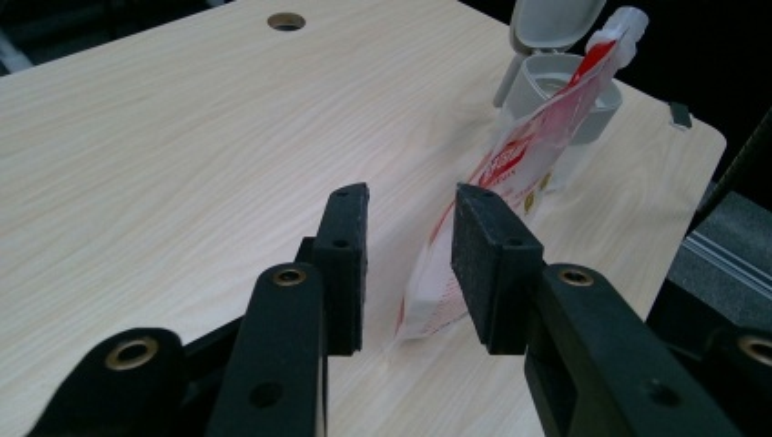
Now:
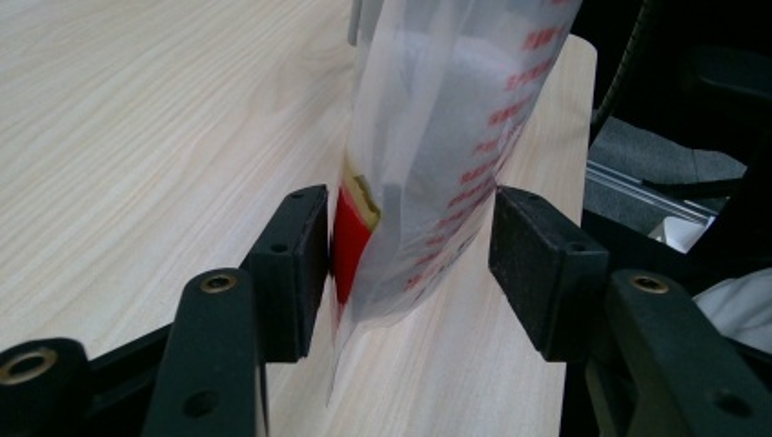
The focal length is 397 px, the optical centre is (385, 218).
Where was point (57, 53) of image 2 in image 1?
[289, 80]
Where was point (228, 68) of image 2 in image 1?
[397, 107]
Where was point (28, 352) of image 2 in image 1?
on the gripper
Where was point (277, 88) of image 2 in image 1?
[430, 129]
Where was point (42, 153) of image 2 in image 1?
[274, 148]
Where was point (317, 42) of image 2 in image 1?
[467, 97]
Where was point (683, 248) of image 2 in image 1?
out of view
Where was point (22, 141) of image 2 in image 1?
[264, 137]
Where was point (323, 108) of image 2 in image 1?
[461, 151]
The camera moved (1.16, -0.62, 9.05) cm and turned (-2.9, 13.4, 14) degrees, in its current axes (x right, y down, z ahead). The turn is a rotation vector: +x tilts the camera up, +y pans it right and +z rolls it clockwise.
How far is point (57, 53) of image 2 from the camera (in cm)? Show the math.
In image 1: (289, 80)
Lens distortion: small
With the camera's turn undone = (289, 80) rotated by (2.9, -13.4, -14) degrees = (142, 85)
Parallax in x = 142 - 57 = 85 px
Pixels from centre = 142 - 385 = -243 px
Depth = (focal length * move right - pixels from centre * move ahead) / parallax = (397 * 1.16 - (-243) * 9.05) / 85 = (460.52 - (-2199.15)) / 85 = 2659.67 / 85 = 31.3 cm
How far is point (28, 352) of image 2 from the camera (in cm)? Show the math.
In image 1: it moves with the camera, so can't triangulate
Depth ~ 5.9 cm
